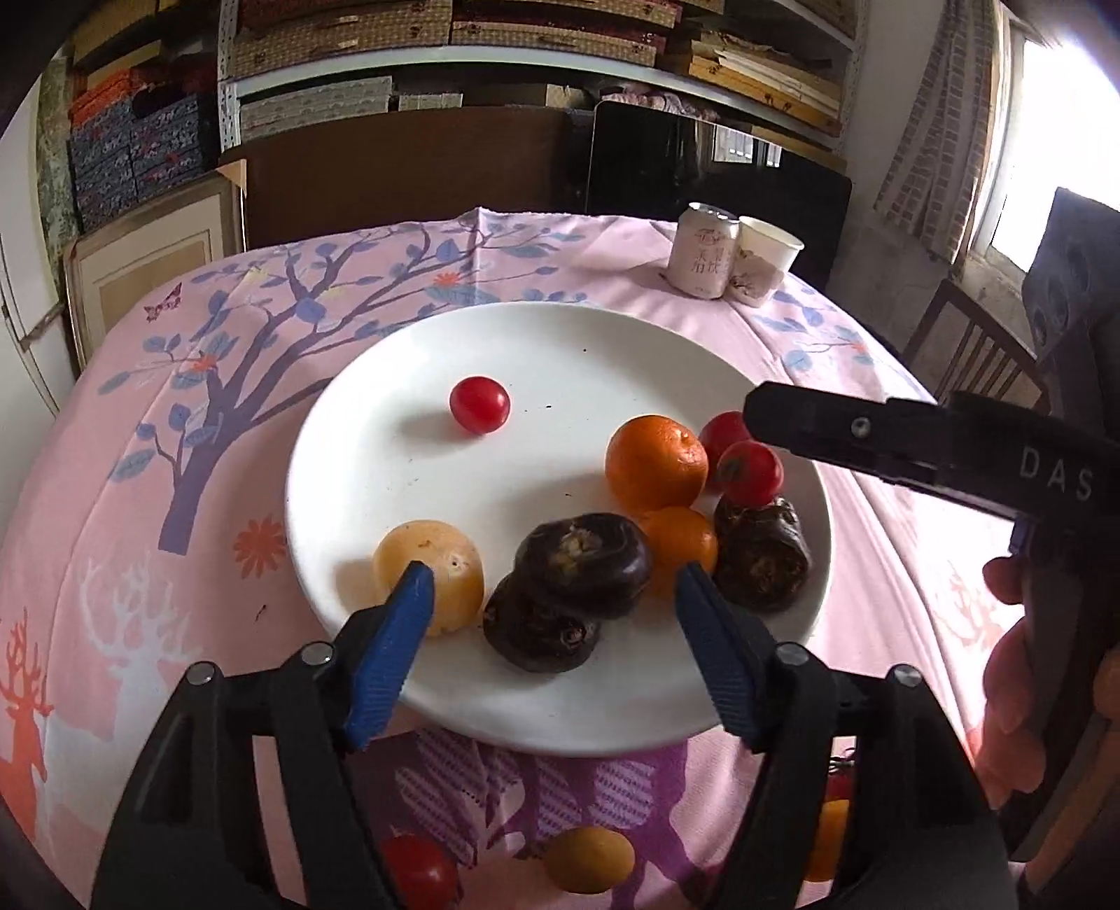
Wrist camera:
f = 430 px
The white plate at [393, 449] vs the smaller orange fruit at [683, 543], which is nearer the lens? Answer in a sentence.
Comparing the white plate at [393, 449] with the smaller orange fruit at [683, 543], the nearer to the camera is the smaller orange fruit.

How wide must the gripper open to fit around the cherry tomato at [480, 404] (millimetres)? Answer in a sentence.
The cherry tomato at [480, 404] is roughly 29 mm across.

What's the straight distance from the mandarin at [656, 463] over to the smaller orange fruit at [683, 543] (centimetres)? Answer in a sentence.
The vector from the mandarin at [656, 463] to the smaller orange fruit at [683, 543] has a length of 3.6 cm.

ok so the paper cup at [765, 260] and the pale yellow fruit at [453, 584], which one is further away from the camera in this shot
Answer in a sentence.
Measured from the camera, the farther of the paper cup at [765, 260] and the pale yellow fruit at [453, 584] is the paper cup.

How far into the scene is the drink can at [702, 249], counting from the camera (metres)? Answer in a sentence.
From where the picture was taken, the drink can at [702, 249] is about 0.357 m away.

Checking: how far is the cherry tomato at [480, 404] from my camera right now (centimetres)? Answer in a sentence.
Along the camera's viewing axis, the cherry tomato at [480, 404] is 20.7 cm out.

